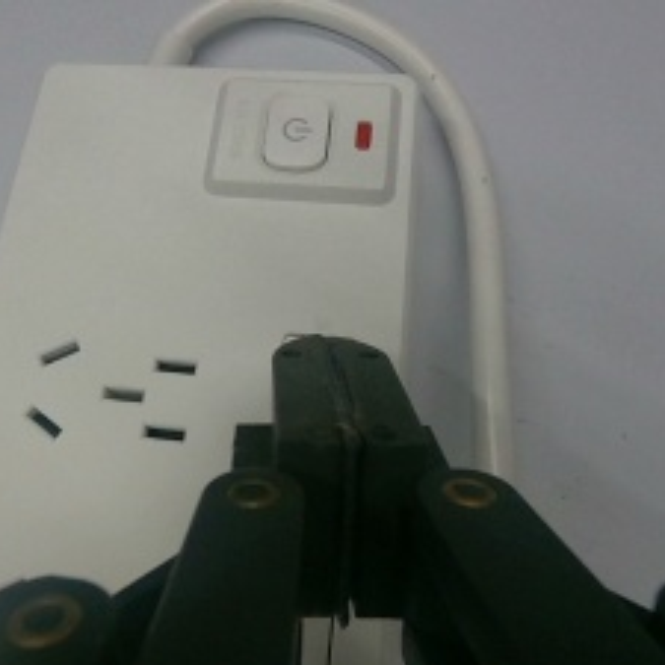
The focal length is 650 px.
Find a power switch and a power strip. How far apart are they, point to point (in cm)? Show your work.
Power switch: pixel (297, 125), depth: about 13.2 cm
Power strip: pixel (205, 232), depth: about 13.0 cm
Difference across the image: about 2.9 cm
Depth difference = 13.2 - 13.0 = 0.2 cm
Straight-line distance = sqrt(difference across the image^2 + depth difference^2) = sqrt(2.9^2 + 0.2^2) = 2.9 cm
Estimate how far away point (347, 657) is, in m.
0.089
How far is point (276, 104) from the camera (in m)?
0.135
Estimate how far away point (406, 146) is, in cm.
13.0
